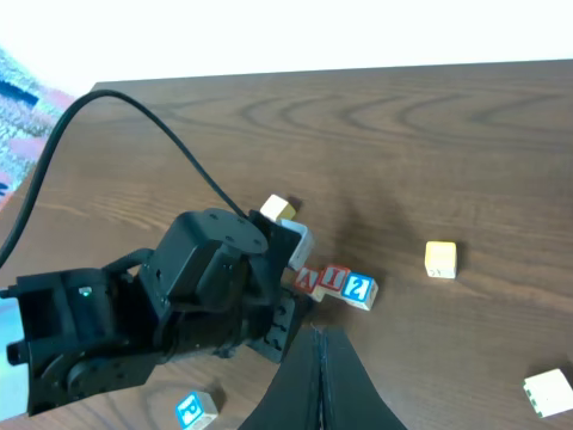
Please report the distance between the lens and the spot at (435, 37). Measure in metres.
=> 0.546
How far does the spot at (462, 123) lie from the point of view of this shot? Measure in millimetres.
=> 506
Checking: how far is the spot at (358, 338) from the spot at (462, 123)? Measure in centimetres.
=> 31.5
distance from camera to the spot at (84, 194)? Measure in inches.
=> 30.4
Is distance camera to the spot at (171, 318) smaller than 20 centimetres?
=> No
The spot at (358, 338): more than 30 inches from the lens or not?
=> No
